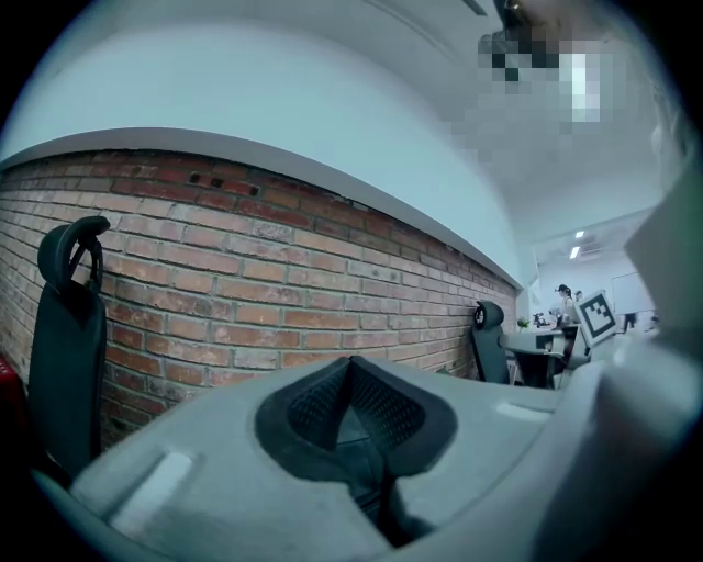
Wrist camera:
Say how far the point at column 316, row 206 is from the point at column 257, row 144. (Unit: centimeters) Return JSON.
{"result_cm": 25.1}
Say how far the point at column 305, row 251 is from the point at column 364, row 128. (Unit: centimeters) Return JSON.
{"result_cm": 47.3}
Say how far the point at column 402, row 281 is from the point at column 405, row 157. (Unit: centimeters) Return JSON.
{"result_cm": 49.1}
